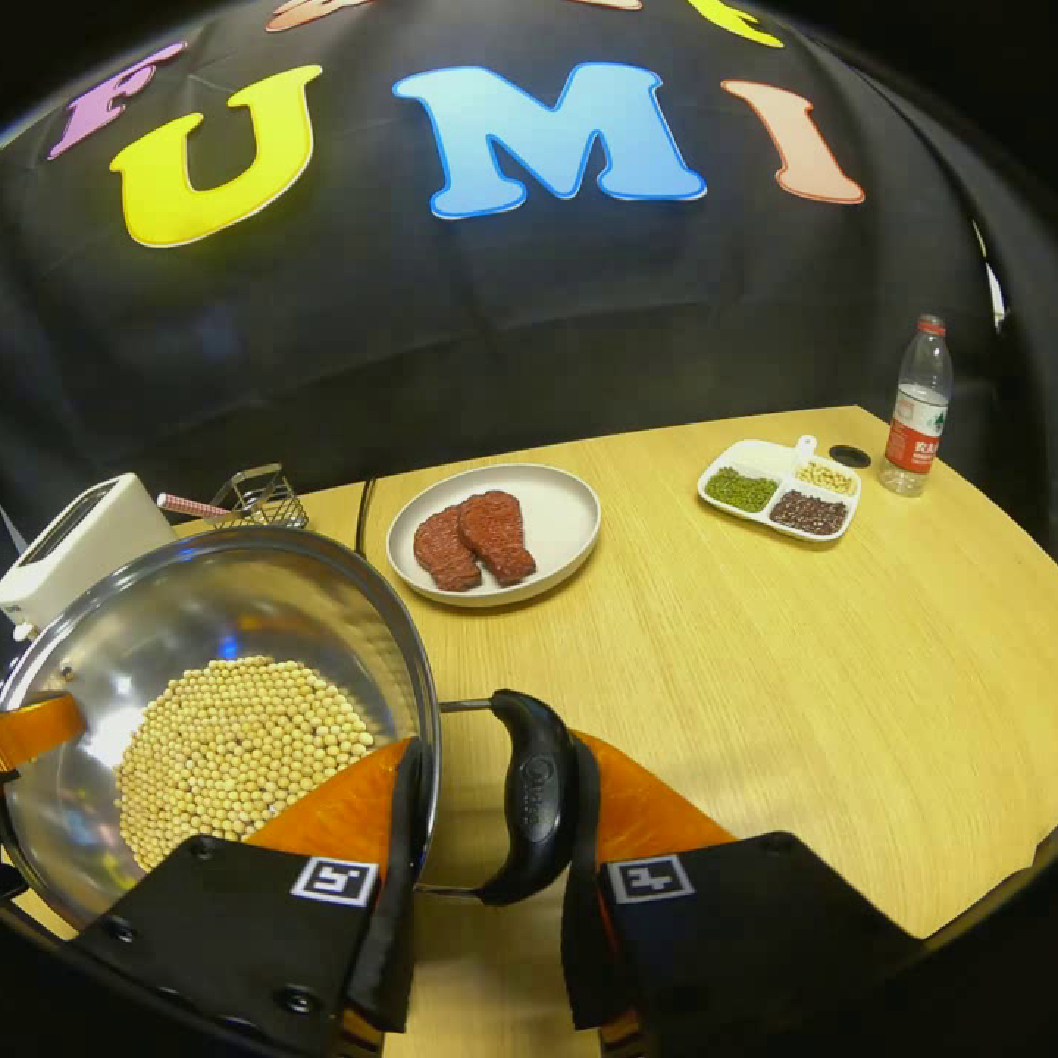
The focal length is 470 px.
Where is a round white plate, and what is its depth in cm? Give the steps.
Position in the image: (553, 494)
Opposite edges: (387, 535), (597, 535)
Size in the image = 597 - 387 = 210 px
Physical size ≈ 20.3 cm
Depth = focal length × physical size / size in the image = 470 × 20.3 / 210 = 45.4 cm
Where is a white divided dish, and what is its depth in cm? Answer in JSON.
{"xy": [756, 457], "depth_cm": 47.2}
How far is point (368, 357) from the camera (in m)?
0.55
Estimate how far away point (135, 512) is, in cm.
40.9
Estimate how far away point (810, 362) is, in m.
0.55
